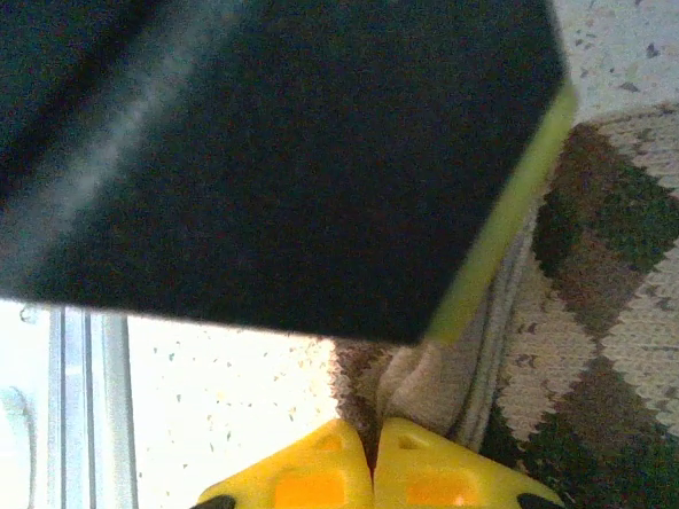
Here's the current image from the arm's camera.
Find how much the sock at pixel [642, 344] is above or below the end effector axis, per the wrist camera. Answer in a sentence. The vertical component of the sock at pixel [642, 344]'s offset from the gripper axis, in the wrist image, is 0.026 metres up.
Relative to my fingertips, how far to the side is the sock at pixel [642, 344]? Answer in a sentence. Measured left/right from the fingertips, the sock at pixel [642, 344] sits 0.048 metres to the right.
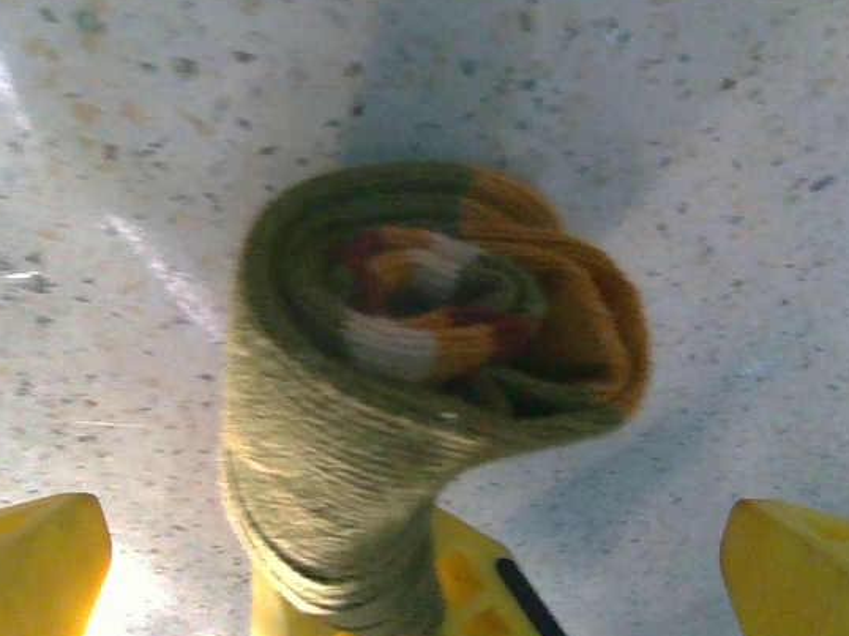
Find how much the olive-green sock at pixel [436, 338] is above or below the end effector axis, per the wrist camera. Answer in a sentence. The vertical component of the olive-green sock at pixel [436, 338]'s offset from the gripper axis, in the wrist image, is 0.030 metres up.
Relative to my fingertips, how far to the side is the olive-green sock at pixel [436, 338]? Answer in a sentence. Measured left/right from the fingertips, the olive-green sock at pixel [436, 338] sits 0.003 metres to the right.
